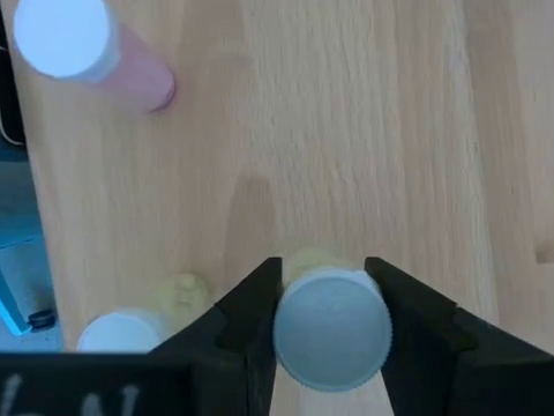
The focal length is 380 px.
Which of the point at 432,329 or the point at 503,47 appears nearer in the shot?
the point at 432,329

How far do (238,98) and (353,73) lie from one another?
51 mm

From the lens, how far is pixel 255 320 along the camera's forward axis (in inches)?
2.63

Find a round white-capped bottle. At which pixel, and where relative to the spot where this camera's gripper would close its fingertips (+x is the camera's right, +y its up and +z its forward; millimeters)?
(331, 327), offset (-4, -8, -29)

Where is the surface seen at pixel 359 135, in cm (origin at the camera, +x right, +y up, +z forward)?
(3.6, 3.1, 16.0)

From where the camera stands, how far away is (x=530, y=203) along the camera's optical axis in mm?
199

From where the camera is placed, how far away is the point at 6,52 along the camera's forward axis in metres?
0.168

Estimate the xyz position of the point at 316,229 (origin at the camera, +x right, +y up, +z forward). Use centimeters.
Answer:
(1.8, -0.9, 16.5)

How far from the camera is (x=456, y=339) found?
0.196ft

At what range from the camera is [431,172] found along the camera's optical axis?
0.519 feet

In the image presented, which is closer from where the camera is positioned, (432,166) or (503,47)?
(432,166)

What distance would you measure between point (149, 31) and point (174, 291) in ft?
0.370

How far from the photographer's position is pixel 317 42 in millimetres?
158

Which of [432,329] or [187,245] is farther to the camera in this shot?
[187,245]

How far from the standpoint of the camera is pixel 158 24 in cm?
16.3

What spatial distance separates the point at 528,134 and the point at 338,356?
0.606ft

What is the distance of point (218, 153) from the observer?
0.544 ft

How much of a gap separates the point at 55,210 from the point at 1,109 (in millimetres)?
48
